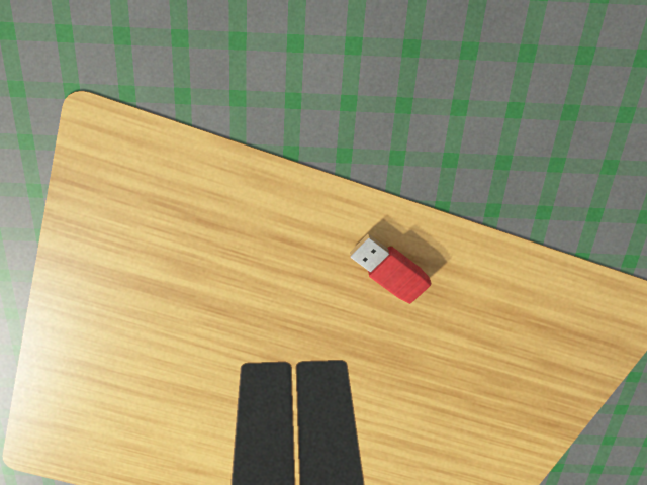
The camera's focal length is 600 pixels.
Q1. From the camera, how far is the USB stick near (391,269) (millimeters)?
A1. 261

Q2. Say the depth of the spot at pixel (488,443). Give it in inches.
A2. 12.7

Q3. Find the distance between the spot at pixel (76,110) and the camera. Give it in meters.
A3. 0.232

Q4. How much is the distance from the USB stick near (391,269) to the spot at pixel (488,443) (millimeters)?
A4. 127

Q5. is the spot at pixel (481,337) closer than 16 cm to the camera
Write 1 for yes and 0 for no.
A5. 0

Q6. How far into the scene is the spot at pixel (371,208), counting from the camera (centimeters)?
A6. 25.6

